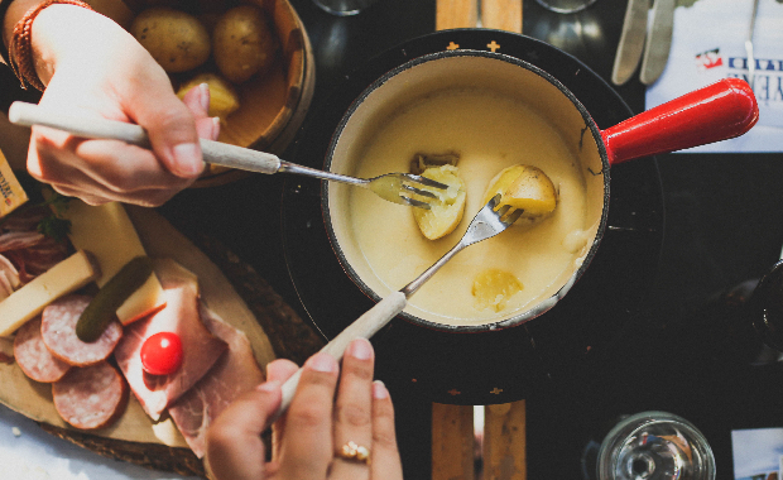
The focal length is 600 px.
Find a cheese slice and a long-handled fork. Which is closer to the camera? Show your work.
Cheese slice: pixel (114, 252), depth ≈ 48.4 cm
Long-handled fork: pixel (231, 154), depth ≈ 30.5 cm
Comparison: 30.5 < 48.4
Answer: long-handled fork
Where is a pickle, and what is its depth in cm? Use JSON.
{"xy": [113, 298], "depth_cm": 47.5}
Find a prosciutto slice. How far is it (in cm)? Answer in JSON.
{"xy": [178, 325], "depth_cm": 48.4}
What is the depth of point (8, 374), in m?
0.497
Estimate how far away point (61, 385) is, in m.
0.491
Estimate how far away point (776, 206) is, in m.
0.480
